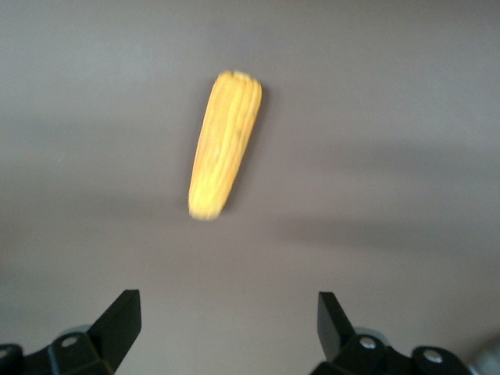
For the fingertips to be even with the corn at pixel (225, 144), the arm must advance 0.149 m.
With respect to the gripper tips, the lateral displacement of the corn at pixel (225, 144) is 0.014 m left.
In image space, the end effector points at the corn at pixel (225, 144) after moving up.
